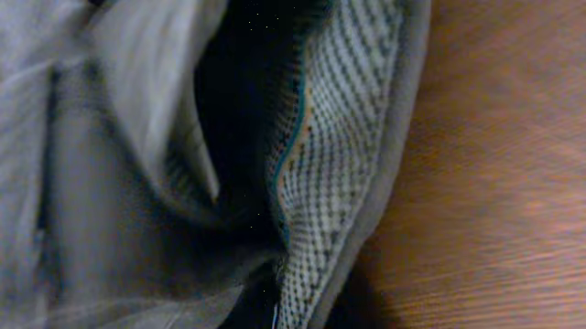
What's the distance to the spot at pixel (490, 100) from the camera position? Roughly is fine.
Answer: About 8 cm.
How far does the spot at pixel (559, 225) lie from the point of view of this shot? Roughly is fine.
Answer: About 8 cm.
For this image, determine the depth of the spot at pixel (558, 305). Roughly is fine.
Answer: About 9 cm.
